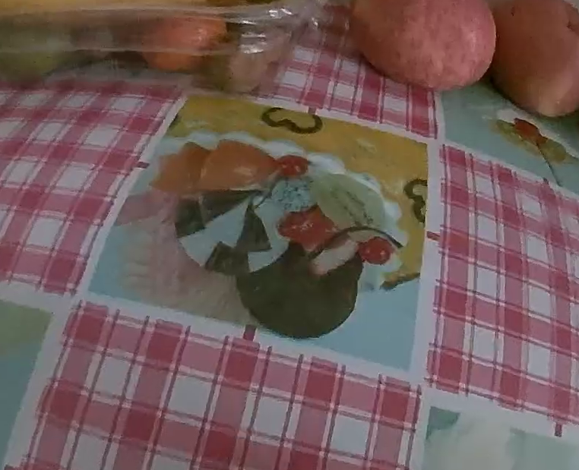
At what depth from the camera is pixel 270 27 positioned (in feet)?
0.634

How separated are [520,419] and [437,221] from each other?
0.085m

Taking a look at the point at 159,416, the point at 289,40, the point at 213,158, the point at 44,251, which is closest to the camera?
the point at 159,416

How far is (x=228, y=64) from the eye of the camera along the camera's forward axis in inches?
8.07

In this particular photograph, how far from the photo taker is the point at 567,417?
14.9cm

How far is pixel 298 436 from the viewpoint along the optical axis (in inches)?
5.20

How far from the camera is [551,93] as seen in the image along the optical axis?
9.28 inches

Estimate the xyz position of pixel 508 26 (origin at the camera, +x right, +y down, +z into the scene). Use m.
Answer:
(0.124, -0.132, 0.234)

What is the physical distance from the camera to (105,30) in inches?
7.71

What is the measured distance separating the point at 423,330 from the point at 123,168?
13.1 centimetres

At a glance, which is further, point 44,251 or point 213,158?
point 213,158

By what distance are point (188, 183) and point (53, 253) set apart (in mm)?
57

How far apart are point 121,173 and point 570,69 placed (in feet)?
0.787

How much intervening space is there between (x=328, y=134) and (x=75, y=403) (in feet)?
0.494

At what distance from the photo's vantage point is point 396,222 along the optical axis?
0.602 ft

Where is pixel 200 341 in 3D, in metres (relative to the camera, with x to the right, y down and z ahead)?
(-0.028, 0.034, 0.145)

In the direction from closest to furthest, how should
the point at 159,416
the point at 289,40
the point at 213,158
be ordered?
1. the point at 159,416
2. the point at 213,158
3. the point at 289,40

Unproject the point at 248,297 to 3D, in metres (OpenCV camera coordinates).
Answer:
(-0.014, 0.021, 0.155)

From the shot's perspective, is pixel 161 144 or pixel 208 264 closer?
pixel 208 264

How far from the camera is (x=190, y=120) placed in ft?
0.661

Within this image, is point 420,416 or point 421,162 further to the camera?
point 421,162

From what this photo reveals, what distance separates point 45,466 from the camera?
11.5 cm
